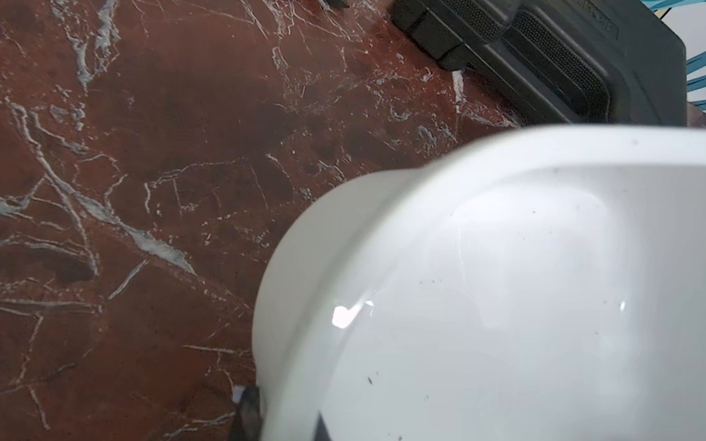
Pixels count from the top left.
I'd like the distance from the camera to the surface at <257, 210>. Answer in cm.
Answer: Close to 22.5 centimeters.
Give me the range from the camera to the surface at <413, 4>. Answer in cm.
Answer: I'd say 30.8 centimeters.
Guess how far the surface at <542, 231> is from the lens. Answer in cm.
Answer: Around 14.0 centimeters.
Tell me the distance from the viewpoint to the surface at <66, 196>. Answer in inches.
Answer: Depth: 6.9 inches.
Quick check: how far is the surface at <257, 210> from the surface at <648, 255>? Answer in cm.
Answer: I get 15.8 centimeters.
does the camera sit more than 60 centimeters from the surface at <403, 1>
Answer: No
